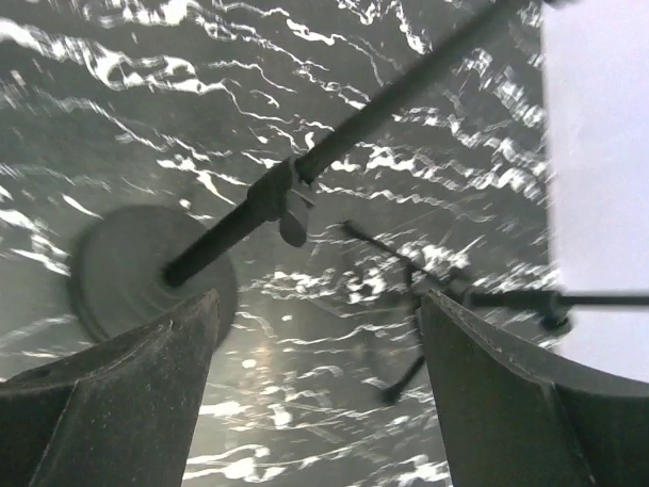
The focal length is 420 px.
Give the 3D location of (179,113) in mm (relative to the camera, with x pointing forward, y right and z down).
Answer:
(328, -114, -103)

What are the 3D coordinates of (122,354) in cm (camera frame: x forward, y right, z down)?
(8.7, -4.3, 2.3)

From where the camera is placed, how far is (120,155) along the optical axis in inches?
11.88

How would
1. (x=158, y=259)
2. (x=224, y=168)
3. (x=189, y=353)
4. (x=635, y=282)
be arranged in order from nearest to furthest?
(x=189, y=353) → (x=158, y=259) → (x=224, y=168) → (x=635, y=282)

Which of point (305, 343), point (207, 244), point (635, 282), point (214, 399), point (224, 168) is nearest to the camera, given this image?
point (207, 244)

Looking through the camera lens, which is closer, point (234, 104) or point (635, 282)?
point (234, 104)

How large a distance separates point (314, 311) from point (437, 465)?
22.0 cm

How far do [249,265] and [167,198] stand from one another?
8.3cm

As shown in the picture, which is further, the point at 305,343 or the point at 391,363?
the point at 391,363

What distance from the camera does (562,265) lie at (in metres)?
0.579

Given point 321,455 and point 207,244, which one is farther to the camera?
point 321,455

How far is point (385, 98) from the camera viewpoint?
6.68 inches

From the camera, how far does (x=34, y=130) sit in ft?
0.901

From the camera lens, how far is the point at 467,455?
0.102m

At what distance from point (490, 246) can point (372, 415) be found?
255 mm

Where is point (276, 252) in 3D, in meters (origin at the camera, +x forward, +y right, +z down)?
(0.360, -0.041, 0.007)

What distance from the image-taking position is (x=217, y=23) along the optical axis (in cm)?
35.4

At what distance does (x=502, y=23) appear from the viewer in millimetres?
148

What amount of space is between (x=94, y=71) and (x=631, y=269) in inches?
23.75

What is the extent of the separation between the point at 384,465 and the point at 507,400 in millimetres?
364

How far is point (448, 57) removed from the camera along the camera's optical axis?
0.515 feet

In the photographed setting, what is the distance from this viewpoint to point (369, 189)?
0.422 m

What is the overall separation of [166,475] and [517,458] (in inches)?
3.16
